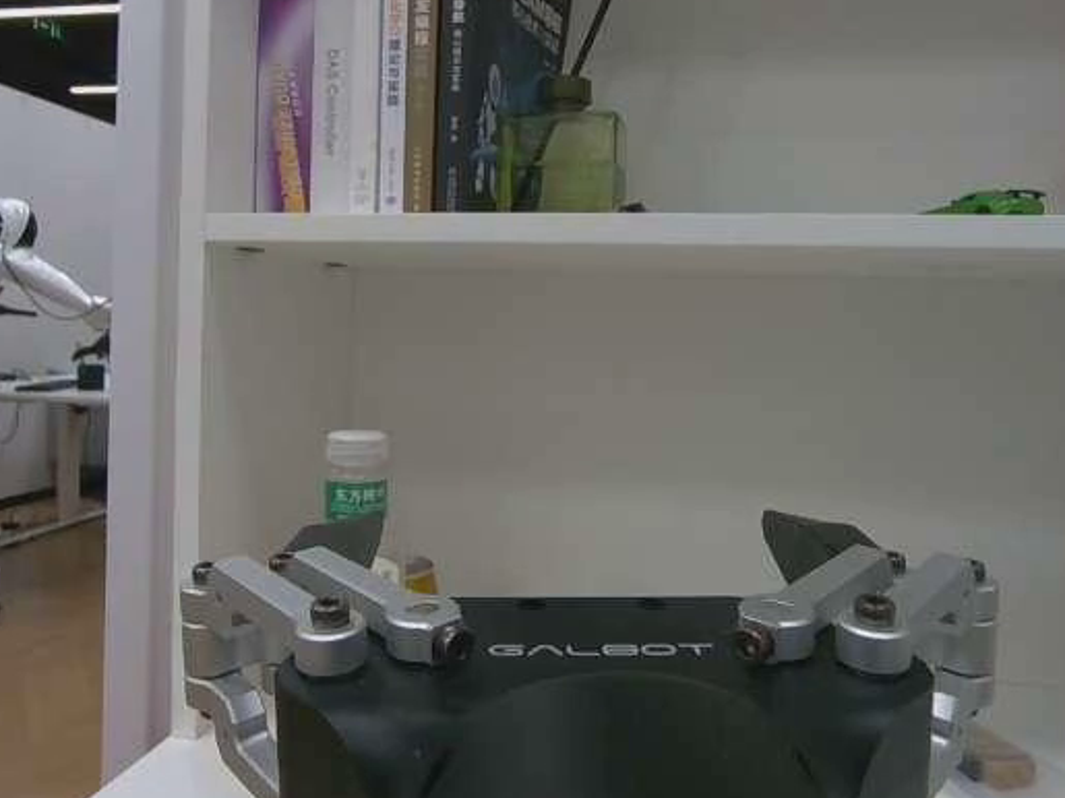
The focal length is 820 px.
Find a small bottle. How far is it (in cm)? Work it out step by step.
Pixel: (559, 158)
Endpoints: (499, 143), (623, 143)
Size in the image = 623 − 499 = 124 px
Actual size ≈ 9.0 cm
Distance from the camera = focal length × actual size ÷ size in the image = 820 × 9.0 ÷ 124 = 59.5 cm
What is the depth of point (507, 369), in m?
0.72
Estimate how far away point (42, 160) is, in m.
4.31
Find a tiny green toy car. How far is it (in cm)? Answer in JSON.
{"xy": [1014, 199], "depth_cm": 47.9}
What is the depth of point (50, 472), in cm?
428.2
